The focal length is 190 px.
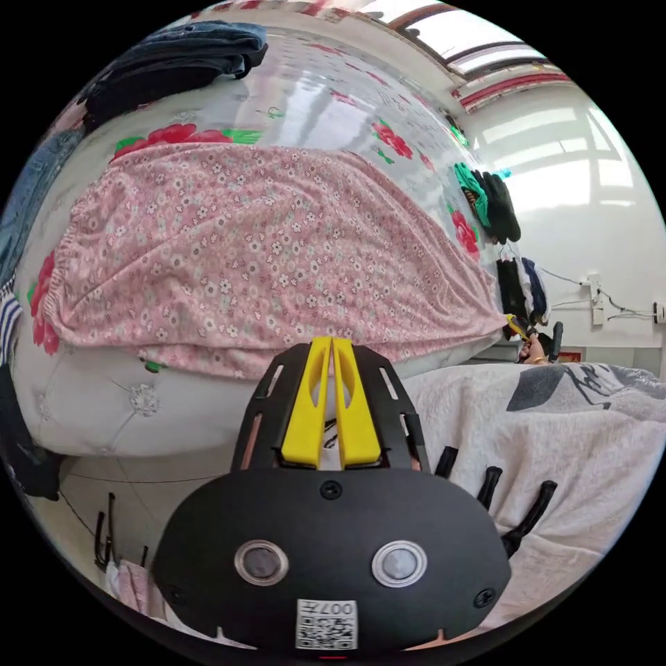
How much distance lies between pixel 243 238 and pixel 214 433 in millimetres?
227

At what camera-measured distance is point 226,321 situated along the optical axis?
0.622 ft

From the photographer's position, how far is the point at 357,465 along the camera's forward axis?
61 millimetres

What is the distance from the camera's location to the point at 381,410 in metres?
0.077

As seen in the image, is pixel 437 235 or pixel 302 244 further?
pixel 437 235

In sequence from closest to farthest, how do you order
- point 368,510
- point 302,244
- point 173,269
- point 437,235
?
point 368,510, point 173,269, point 302,244, point 437,235

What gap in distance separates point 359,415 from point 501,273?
119.4cm

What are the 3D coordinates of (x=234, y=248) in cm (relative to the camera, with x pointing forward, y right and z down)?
(18.8, -11.6, -10.1)

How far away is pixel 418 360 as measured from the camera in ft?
1.230

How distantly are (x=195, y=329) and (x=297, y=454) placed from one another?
0.576 ft

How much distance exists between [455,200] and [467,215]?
0.333 ft

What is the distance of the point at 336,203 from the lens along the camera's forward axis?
0.261 m

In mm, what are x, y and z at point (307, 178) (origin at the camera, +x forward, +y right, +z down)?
(236, -44, -243)

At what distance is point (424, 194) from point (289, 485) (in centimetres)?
67.8

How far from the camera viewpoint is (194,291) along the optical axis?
6.71 inches

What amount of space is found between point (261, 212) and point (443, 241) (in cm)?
42.7

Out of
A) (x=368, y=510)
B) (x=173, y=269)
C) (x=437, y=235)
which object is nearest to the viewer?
(x=368, y=510)

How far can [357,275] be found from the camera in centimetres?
28.1

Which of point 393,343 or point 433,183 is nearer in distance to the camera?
point 393,343

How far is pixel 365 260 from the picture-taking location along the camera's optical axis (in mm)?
296

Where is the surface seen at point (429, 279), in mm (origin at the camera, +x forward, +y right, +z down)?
(376, 195, -123)

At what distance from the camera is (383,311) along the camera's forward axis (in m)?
0.315

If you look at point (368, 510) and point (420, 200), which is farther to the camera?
point (420, 200)
